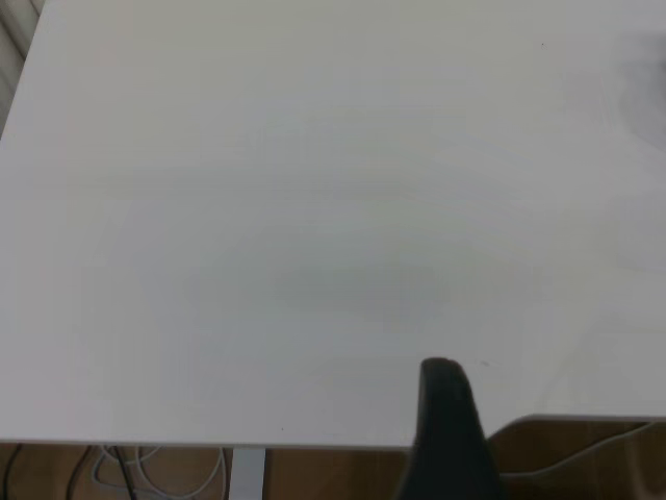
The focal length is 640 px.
Could you estimate how much farther the spot at pixel (x=263, y=47) is from the camera than the spot at pixel (x=413, y=232) in mm?
Answer:
Approx. 88 millimeters.
In this picture, how far from the camera is the spot at pixel (x=32, y=226) in mm?
Answer:
Approx. 527 millimeters.
need distance the spot at pixel (x=32, y=226) to the spot at pixel (x=421, y=217)
Give it in mm.
Answer:
Approx. 319 millimeters.
Tell me the distance between the camera and the spot at pixel (x=51, y=395). Give it in mm.
Answer:
Approx. 466 millimeters.
Distance of the spot at pixel (x=413, y=232) relative to the spot at pixel (x=51, y=395) in mm?
Answer:
Approx. 298 millimeters.
The spot at pixel (x=70, y=247) — depth in mm?
Answer:
Approx. 518 millimeters.
Between the spot at pixel (x=70, y=247) and the spot at pixel (x=270, y=381), what's the distance in mm?
Answer:
Approx. 200 millimeters.
What distance is the spot at pixel (x=421, y=217) from the camera at in mm?
Answer:
Approx. 522 millimeters.
